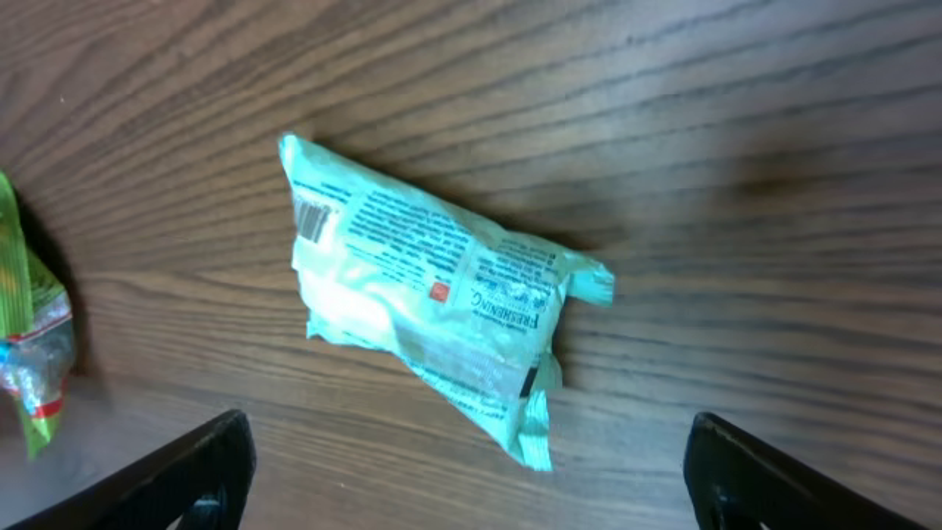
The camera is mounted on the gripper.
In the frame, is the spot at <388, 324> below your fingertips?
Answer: no
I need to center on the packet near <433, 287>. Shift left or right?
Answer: left
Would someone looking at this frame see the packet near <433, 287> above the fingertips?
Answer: yes
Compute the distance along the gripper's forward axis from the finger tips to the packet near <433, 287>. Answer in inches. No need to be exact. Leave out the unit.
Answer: 2
